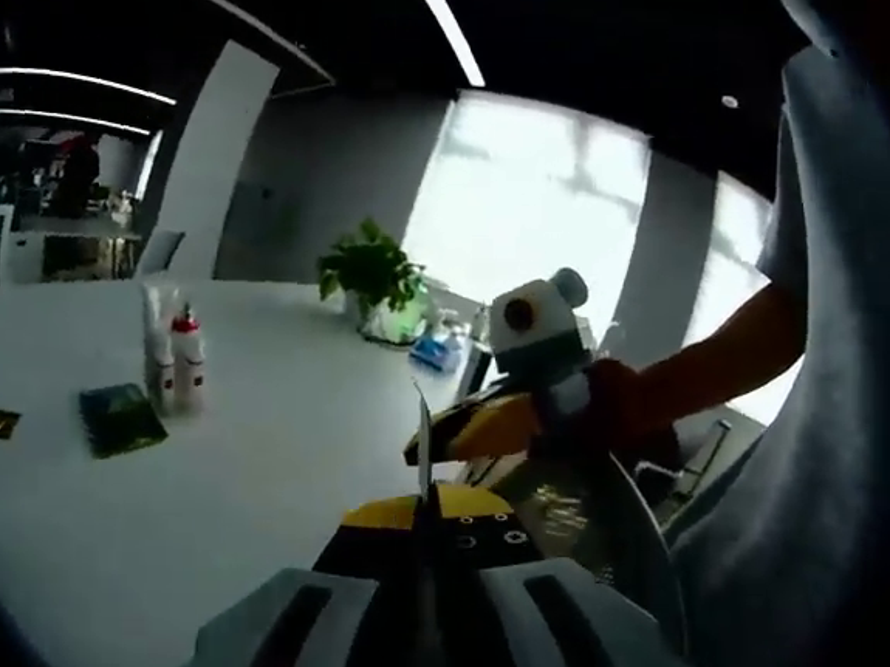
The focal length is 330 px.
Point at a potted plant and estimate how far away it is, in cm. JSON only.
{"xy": [367, 265], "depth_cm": 114.5}
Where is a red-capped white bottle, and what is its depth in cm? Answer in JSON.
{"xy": [189, 344], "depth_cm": 37.5}
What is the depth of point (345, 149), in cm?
270.8
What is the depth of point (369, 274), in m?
1.146
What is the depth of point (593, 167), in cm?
211.9
